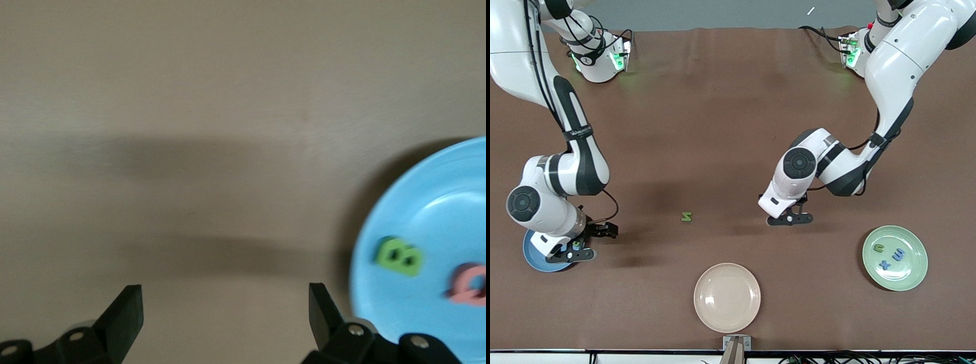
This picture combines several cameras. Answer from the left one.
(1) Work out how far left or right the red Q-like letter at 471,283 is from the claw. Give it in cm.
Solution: 18.3 cm right
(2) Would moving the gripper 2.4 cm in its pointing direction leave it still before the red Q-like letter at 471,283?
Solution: yes
